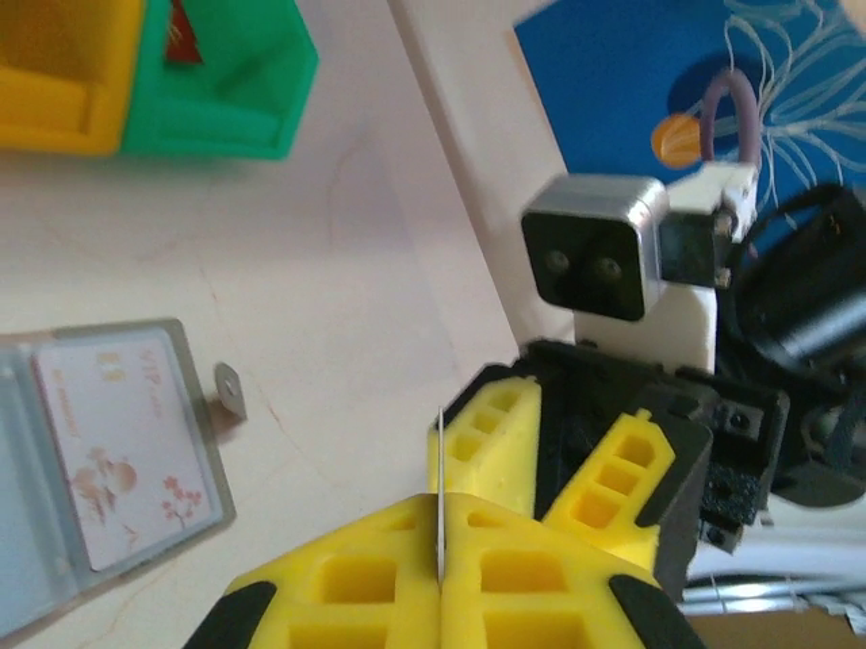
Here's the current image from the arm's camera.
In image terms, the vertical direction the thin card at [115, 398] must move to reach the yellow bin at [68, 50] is up.
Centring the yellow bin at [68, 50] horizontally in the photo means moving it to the right.
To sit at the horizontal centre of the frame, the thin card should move right.
